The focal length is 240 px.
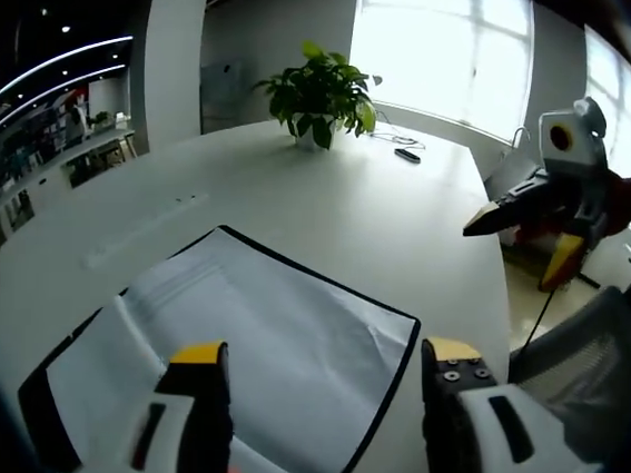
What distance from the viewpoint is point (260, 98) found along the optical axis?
8.181ft

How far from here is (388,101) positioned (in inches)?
75.96

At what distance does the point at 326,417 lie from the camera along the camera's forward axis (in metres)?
0.142

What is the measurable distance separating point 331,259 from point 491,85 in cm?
231.7

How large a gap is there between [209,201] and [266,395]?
0.369 metres

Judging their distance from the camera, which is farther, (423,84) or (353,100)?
(423,84)

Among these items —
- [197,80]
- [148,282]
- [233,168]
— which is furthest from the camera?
[197,80]

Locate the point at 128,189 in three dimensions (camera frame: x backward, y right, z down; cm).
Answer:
(-46.6, -49.5, -12.2)

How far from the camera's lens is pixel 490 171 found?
1.685 m

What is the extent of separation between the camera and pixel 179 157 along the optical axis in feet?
2.181

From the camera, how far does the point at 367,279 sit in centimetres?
28.3

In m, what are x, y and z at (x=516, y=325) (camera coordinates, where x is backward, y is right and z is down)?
(-0.947, 1.208, 0.544)

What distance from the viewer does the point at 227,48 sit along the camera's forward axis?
2265 mm

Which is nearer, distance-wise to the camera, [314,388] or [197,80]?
[314,388]

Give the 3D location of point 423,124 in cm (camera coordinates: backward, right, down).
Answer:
(-182.0, 98.3, -103.7)

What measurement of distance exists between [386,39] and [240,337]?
254.3 cm

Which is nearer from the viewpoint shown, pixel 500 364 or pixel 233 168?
pixel 500 364

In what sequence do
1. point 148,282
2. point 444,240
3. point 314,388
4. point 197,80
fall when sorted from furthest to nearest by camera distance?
point 197,80, point 444,240, point 148,282, point 314,388

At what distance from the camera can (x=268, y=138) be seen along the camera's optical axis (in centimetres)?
85.9

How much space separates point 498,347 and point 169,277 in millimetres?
404

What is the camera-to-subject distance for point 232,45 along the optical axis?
2.219 meters

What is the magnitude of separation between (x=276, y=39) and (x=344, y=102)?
2473mm

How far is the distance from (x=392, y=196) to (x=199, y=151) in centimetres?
64.5
